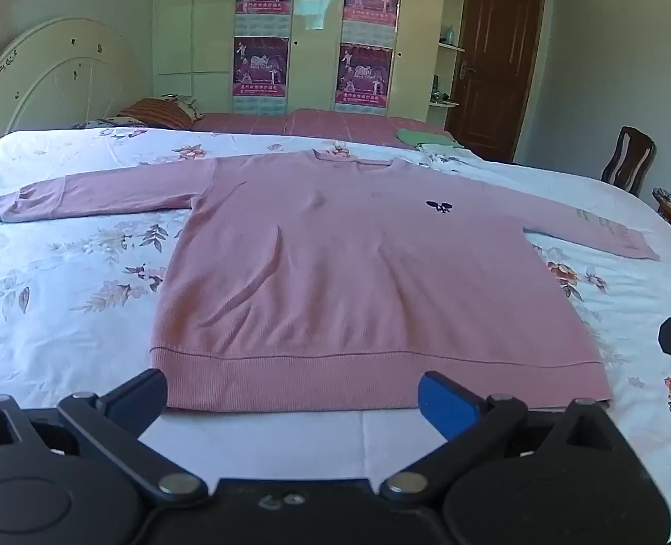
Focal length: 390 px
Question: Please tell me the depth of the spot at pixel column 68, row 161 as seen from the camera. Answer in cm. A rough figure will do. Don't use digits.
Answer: sixty centimetres

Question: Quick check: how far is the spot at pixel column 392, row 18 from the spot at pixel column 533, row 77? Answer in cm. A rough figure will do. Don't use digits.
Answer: one hundred sixty-two centimetres

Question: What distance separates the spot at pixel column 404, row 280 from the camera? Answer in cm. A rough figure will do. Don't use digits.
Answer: forty-one centimetres

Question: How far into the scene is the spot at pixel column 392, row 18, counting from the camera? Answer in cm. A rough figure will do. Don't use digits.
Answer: two hundred twenty-seven centimetres

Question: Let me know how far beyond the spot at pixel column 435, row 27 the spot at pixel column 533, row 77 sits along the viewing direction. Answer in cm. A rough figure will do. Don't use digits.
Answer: sixty-four centimetres

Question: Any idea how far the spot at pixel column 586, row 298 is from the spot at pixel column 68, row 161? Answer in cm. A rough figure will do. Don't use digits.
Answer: ninety centimetres

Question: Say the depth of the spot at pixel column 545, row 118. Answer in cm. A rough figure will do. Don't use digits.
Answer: three hundred centimetres

